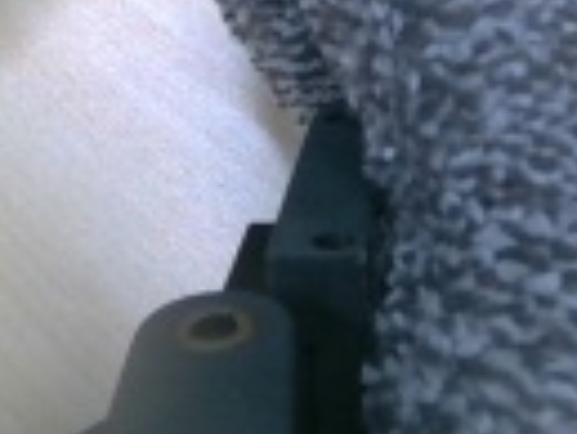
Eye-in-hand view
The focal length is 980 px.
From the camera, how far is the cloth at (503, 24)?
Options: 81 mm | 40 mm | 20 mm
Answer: 81 mm
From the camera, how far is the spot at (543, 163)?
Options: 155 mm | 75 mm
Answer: 75 mm
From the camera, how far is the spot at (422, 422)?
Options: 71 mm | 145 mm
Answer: 71 mm
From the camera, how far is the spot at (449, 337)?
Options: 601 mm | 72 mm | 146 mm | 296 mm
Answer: 72 mm
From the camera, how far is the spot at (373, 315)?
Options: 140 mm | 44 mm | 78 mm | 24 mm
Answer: 78 mm
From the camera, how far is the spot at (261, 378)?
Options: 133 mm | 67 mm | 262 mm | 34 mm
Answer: 67 mm
